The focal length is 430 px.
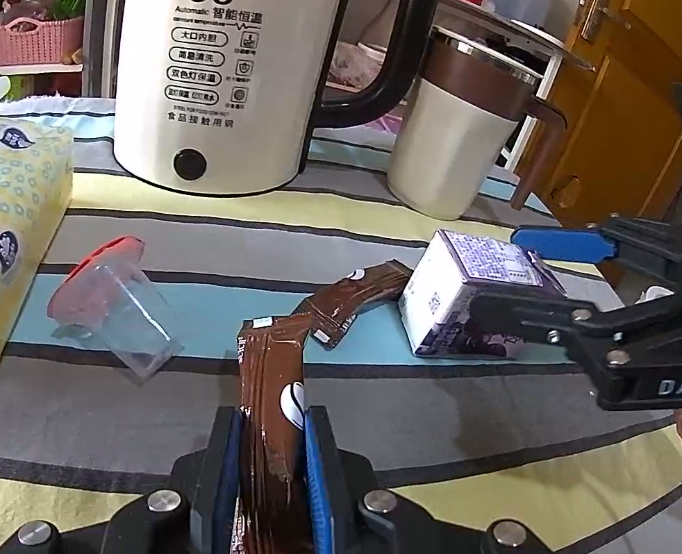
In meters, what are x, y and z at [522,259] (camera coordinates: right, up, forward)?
(0.092, 0.010, 0.202)

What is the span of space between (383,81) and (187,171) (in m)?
0.150

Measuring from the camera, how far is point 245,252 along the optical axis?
0.226 metres

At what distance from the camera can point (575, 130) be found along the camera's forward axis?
1135 millimetres

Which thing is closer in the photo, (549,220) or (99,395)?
(99,395)

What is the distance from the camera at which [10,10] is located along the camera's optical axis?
591 mm

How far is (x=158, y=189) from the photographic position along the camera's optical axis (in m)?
0.250

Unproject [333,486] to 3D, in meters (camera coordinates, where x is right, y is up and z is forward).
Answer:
(0.000, -0.044, 0.082)

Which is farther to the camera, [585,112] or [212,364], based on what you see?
[585,112]

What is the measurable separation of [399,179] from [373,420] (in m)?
0.210

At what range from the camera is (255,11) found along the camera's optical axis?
0.640 feet

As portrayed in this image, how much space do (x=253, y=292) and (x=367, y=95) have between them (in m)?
0.174

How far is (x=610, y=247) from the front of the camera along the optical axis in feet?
0.641

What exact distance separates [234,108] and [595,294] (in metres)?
0.323

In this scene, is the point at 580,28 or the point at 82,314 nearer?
the point at 82,314

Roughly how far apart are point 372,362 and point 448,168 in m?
0.173

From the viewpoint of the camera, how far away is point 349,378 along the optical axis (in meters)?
0.182

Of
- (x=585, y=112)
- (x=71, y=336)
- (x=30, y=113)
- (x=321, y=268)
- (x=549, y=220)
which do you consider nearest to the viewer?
(x=71, y=336)

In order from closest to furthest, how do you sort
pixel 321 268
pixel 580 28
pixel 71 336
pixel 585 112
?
pixel 71 336, pixel 321 268, pixel 580 28, pixel 585 112

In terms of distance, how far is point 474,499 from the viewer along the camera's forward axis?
0.151 meters

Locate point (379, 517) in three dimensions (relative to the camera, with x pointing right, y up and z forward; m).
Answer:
(0.009, -0.046, 0.072)

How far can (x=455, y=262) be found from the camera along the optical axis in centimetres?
18.4

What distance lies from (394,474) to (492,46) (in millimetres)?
1454
